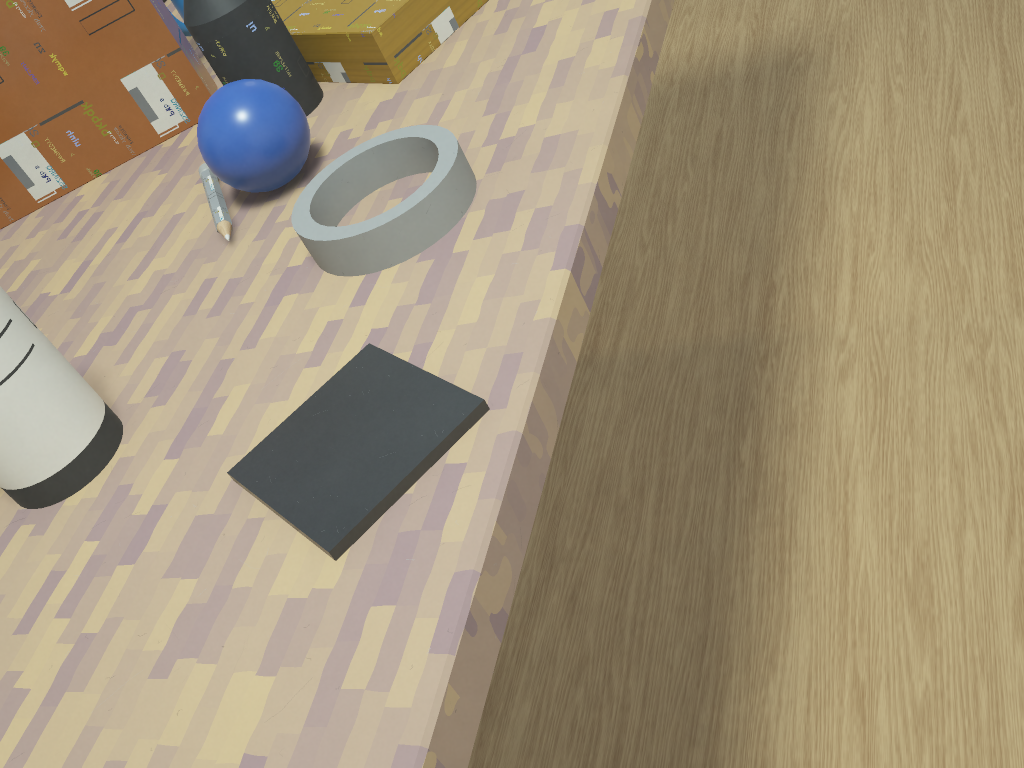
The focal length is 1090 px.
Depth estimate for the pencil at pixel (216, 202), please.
67.3 cm.

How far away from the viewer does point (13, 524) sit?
52.4 cm.

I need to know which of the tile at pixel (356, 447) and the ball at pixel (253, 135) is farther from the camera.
The ball.

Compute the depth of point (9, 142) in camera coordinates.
78.3 cm.

